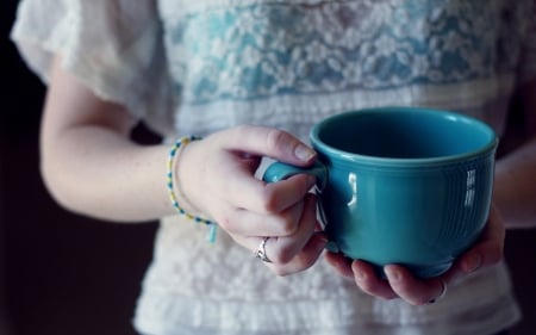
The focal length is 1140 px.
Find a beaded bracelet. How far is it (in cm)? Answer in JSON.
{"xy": [173, 192], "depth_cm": 77.1}
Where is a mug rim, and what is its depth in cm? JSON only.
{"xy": [405, 161], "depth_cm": 64.7}
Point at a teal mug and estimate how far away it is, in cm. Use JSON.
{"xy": [402, 184], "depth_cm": 65.4}
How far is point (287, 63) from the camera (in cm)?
82.3
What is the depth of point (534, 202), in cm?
81.5
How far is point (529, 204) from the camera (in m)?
0.814
